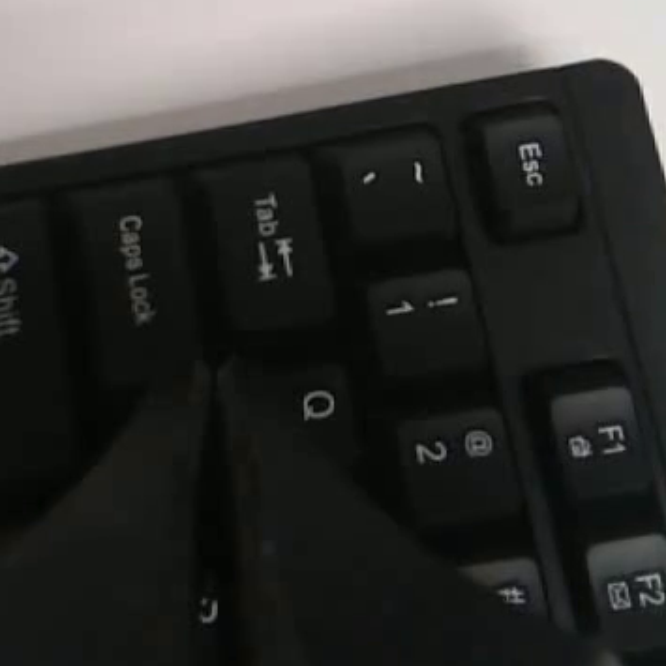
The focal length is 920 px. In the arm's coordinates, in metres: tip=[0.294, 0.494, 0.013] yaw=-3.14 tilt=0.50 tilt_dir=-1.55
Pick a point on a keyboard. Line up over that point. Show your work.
Keyboard: pixel (451, 269)
Going straight down, the gripper lands at: (209, 455)
Offset right in the picture ~ 0.033 m
Offset up in the picture ~ 0.028 m
Picture right, in the arm's axes = (cos(yaw), sin(yaw)) = (cos(-3.14), sin(-3.14)) = (-1.000, -0.002)
Picture up, in the arm's axes = (-sin(yaw), cos(yaw)) = (0.002, -1.000)
Move = offset right * picture right + offset up * picture up = 0.033 * (-1.000, -0.002) + 0.028 * (0.002, -1.000) = (-0.033, -0.028) m
New position = tip + move = (0.294, 0.494) + (-0.033, -0.028) = (0.261, 0.466) m
Distance to move = sqrt((-0.033)**2 + (-0.028)**2) = 0.043 m
Lined up before the move (within 0.02 m)? 0.043 >= 0.02, so no
